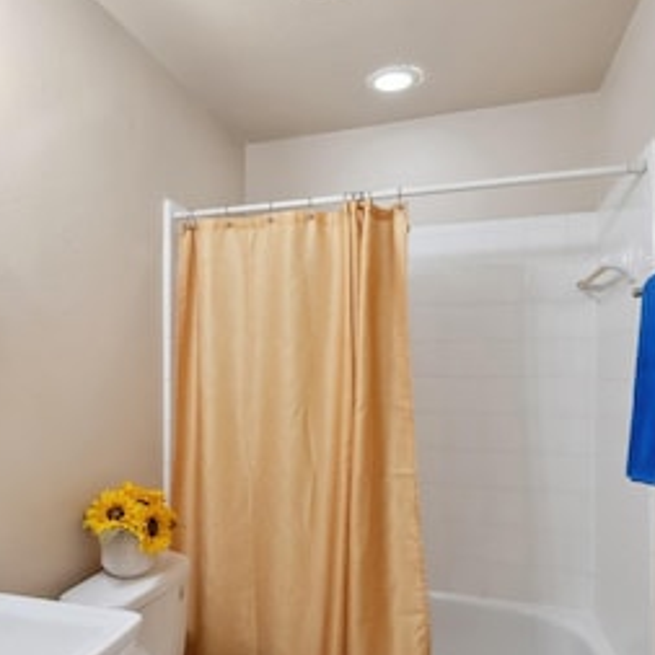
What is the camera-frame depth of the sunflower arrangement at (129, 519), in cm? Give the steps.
Edges: (86, 507), (175, 538)
Actual size across the view ≈ 25.6 cm
Apparent size = √((175 - 86)² + (538 - 507)²) = 94 px
Focal length ≈ 610 px
Depth = focal length × actual size / apparent size = 610 × 25.6 / 94 = 166.1 cm
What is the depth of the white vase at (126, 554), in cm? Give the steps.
Edges: (100, 559), (156, 559)
Actual size across the view ≈ 15.1 cm
Apparent size = 156 - 100 = 56 px
Depth = focal length × actual size / apparent size = 610 × 15.1 / 56 = 164.5 cm
